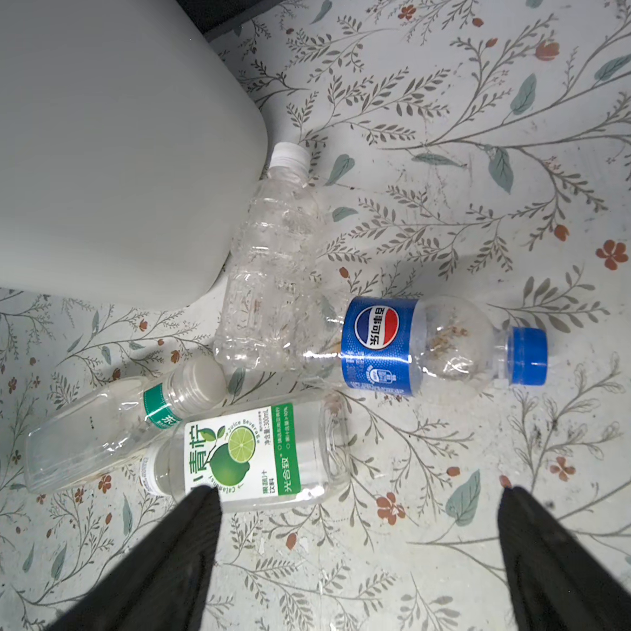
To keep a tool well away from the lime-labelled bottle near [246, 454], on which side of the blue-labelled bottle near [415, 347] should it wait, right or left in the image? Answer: right
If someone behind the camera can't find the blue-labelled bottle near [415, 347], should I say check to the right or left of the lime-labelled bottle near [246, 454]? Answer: right
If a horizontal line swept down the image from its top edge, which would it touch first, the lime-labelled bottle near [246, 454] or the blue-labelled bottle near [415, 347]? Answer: the blue-labelled bottle
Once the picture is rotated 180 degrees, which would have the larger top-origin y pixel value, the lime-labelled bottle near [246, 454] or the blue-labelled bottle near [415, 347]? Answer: the blue-labelled bottle
